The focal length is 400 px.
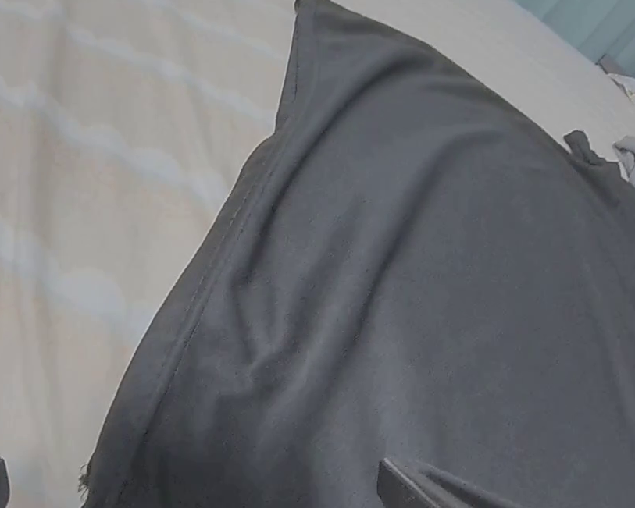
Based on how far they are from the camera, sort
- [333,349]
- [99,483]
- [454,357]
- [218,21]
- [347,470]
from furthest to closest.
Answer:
1. [218,21]
2. [454,357]
3. [333,349]
4. [347,470]
5. [99,483]

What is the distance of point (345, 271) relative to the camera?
0.638ft

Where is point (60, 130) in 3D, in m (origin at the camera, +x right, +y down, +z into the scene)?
(-0.119, -0.062, 0.163)

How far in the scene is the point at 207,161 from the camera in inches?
7.76

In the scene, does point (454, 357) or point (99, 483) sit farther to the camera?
point (454, 357)

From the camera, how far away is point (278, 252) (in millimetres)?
184

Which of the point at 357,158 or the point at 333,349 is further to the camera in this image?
the point at 357,158

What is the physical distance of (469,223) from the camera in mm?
270

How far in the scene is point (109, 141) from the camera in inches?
6.84

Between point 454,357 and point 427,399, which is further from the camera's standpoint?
point 454,357

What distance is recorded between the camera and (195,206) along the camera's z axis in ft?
0.59

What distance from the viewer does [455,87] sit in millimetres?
384

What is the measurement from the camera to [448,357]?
20.2cm

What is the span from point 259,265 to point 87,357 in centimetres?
8.2

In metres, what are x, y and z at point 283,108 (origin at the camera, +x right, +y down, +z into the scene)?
(-0.018, -0.091, 0.247)

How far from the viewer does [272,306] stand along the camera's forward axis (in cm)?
16.9

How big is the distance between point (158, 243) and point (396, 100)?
8.86 inches

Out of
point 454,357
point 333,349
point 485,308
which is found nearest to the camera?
point 333,349

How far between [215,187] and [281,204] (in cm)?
3.3

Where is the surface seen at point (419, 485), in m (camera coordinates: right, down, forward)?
(0.024, 0.048, 0.080)

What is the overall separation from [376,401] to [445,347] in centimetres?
5.4

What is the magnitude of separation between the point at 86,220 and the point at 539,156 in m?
0.42

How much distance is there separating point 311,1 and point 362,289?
0.907 feet
